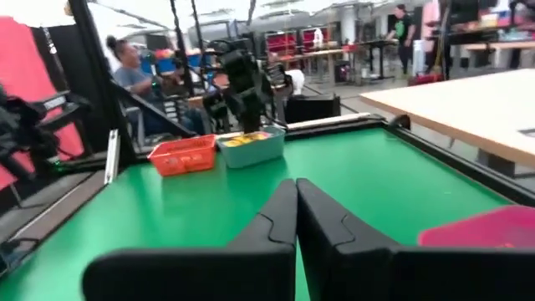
Does the small pale bin seen at x=254, y=152 measure less than 10 centimetres from side to side? Yes or no?
Yes
Depth of the orange bin seen at x=185, y=159 from the viewer? Use centimeters. Reply in plain English.
About 68.7 centimetres.
Figure out the length of the small pale bin seen at x=254, y=152. Use centimeters. Reply in plain English.
Maybe 15.5 centimetres.
Compute the depth of the small pale bin seen at x=254, y=152 in camera coordinates. Use centimeters. Reply in plain English.
Roughly 66.4 centimetres from the viewpoint.
